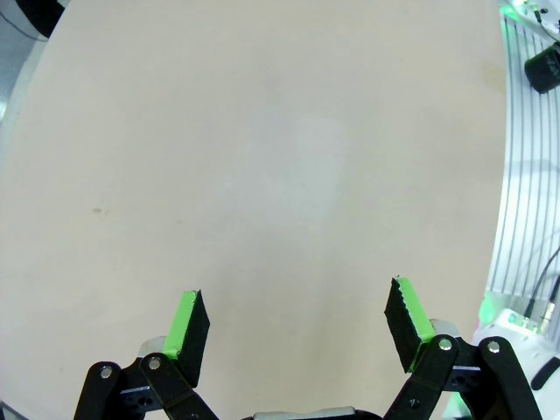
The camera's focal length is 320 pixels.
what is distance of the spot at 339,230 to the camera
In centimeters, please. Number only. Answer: 30.3
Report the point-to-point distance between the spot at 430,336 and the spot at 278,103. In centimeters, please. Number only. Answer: 26.6
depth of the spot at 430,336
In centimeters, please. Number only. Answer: 9.7
